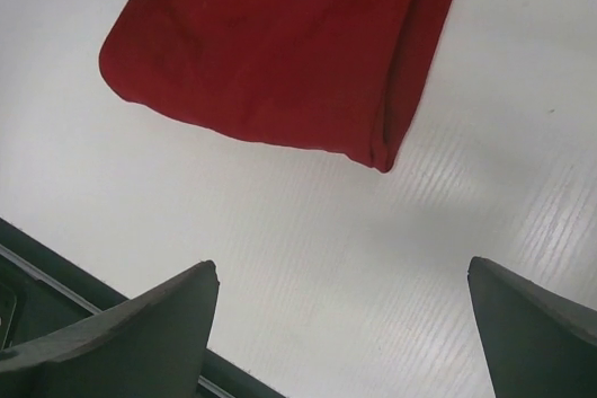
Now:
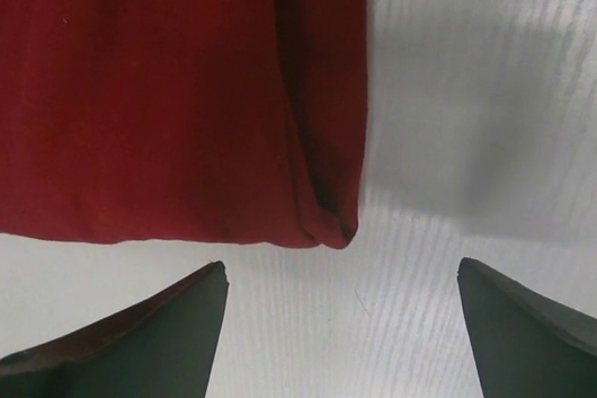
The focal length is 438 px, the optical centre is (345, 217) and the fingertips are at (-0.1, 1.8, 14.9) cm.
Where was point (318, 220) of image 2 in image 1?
[378, 146]
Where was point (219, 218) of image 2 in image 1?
[327, 129]
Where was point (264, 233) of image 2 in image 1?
[347, 147]
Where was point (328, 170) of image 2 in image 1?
[391, 126]
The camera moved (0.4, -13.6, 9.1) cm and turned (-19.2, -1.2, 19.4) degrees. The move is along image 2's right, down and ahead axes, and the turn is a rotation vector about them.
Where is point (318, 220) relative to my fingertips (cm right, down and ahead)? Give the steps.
Same point in image 1: (378, 146)
Lens distortion: small
Corrected for the turn = (378, 146) rotated by (19.2, 1.2, -19.4) degrees = (336, -27)
Shift in y = -27 - 220 = -247 px
Pixels from centre = -27 - 217 = -244 px
Depth = (focal length * move down - pixels from centre * move ahead) / shift = (438 * (-13.6) - (-244) * 9.1) / (-247) = (-5956.8 - (-2220.4)) / (-247) = -3736.4 / (-247) = 15.1 cm
Right of the camera = (x - centre x) * depth / focal length = (318 - 345) * 15.1 / 438 = -0.9 cm
Down from the camera = (y - centre y) * depth / focal length = (220 - 217) * 15.1 / 438 = 0.1 cm
Offset = (right, down, depth) - fingertips = (-0.9, 0.1, 15.1) - (-0.1, 1.8, 14.9) = (-0.8, -1.7, 0.2) cm
Between the fingers? maybe
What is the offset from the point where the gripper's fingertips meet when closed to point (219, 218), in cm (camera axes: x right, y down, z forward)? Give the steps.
Same point in image 1: (327, 129)
Lens distortion: small
Corrected for the turn = (327, 129) rotated by (19.2, 1.2, -19.4) degrees = (275, -27)
Shift in y = -27 - 218 = -245 px
Pixels from centre = -27 - 217 = -244 px
Depth = (focal length * move down - pixels from centre * move ahead) / shift = (438 * (-13.6) - (-244) * 9.1) / (-245) = (-5956.8 - (-2220.4)) / (-245) = -3736.4 / (-245) = 15.3 cm
Right of the camera = (x - centre x) * depth / focal length = (219 - 345) * 15.3 / 438 = -4.4 cm
Down from the camera = (y - centre y) * depth / focal length = (218 - 217) * 15.3 / 438 = 0.0 cm
Offset = (right, down, depth) - fingertips = (-4.4, 0.0, 15.3) - (-0.1, 1.8, 14.9) = (-4.3, -1.8, 0.4) cm
Between the fingers? no
